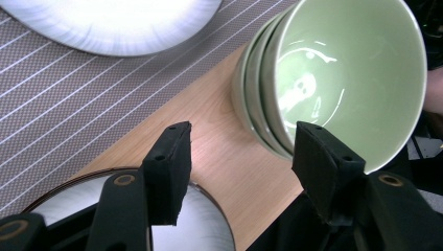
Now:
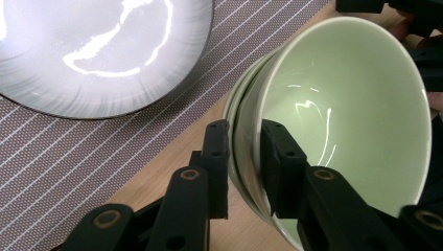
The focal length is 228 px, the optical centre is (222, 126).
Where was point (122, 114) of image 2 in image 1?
[139, 55]
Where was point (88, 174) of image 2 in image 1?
[92, 118]
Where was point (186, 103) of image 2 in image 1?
[194, 58]
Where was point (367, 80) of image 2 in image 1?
[360, 48]
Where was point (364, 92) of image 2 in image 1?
[355, 59]
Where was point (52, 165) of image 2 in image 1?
[54, 105]
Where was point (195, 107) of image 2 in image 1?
[202, 63]
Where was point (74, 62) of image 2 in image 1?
out of view
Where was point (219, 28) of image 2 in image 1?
out of view
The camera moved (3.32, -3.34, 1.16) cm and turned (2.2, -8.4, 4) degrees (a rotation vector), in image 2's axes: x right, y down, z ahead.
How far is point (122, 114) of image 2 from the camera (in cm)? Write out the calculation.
Same point in image 1: (139, 55)
Lens distortion: small
Corrected for the turn = (139, 55) rotated by (-2.2, 8.4, -4) degrees = (172, 72)
Disparity in x = 172 - 122 = 50 px
Pixels from centre = 172 - 222 = -50 px
Depth = (focal length · move right - pixels from centre · move ahead) / disparity = (228 · 3.32 - (-50) · 1.16) / 50 = (756.96 - (-58)) / 50 = 814.96 / 50 = 16.3 cm
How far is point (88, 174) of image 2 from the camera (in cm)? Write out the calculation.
Same point in image 1: (92, 118)
Lens distortion: small
Corrected for the turn = (92, 118) rotated by (-2.2, 8.4, -4) degrees = (133, 134)
Disparity in x = 133 - 88 = 45 px
Pixels from centre = 133 - 222 = -89 px
Depth = (focal length · move right - pixels from centre · move ahead) / disparity = (228 · 3.32 - (-89) · 1.16) / 45 = (756.96 - (-103.24)) / 45 = 860.2 / 45 = 19.1 cm
